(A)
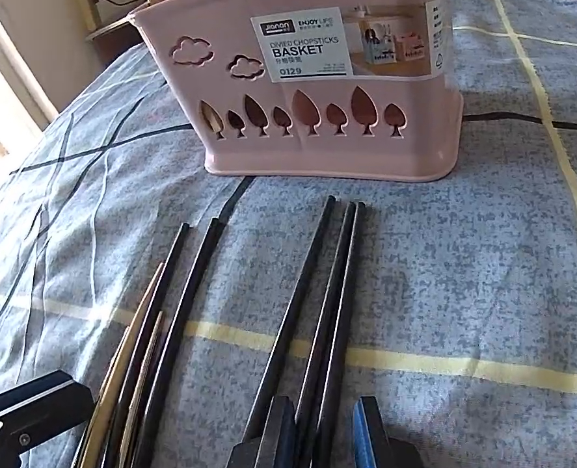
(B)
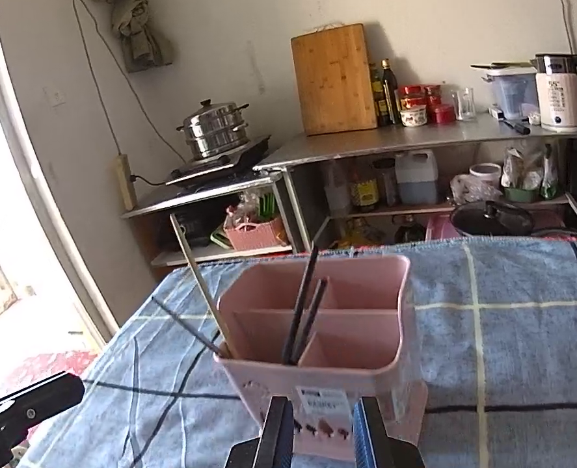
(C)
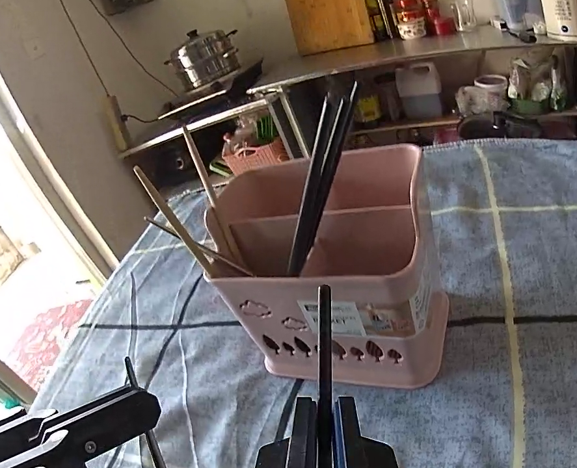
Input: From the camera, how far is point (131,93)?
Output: about 63 inches
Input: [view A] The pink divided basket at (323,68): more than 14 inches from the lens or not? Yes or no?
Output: no
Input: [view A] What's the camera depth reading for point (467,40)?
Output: about 11 inches
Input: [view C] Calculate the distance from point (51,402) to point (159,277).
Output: about 9 inches
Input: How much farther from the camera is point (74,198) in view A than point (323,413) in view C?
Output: 7 inches
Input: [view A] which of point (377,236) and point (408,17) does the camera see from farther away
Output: point (377,236)
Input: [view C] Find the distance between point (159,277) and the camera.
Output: about 21 inches
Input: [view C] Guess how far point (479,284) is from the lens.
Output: about 12 inches
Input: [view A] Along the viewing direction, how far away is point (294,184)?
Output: about 8 inches
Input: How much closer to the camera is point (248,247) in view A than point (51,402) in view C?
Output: 9 inches
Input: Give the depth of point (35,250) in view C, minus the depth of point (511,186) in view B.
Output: 80 inches
